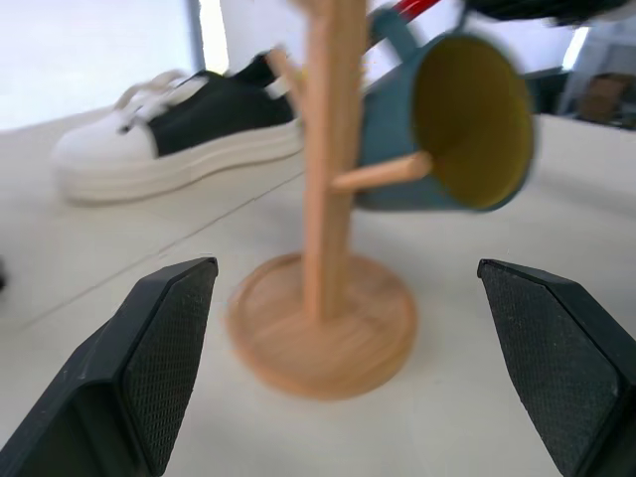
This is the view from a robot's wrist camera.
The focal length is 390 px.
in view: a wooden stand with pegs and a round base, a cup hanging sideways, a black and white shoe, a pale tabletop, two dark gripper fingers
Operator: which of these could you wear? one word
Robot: shoe
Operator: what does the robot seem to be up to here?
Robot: it looks like it's hanging a mug on a wooden rack or taking one off.
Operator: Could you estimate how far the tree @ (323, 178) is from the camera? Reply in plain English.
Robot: The estimated depth of the tree @ (323, 178) from the camera is 193mm.
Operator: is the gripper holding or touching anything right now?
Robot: no, its fingers are open with nothing gripped between them.
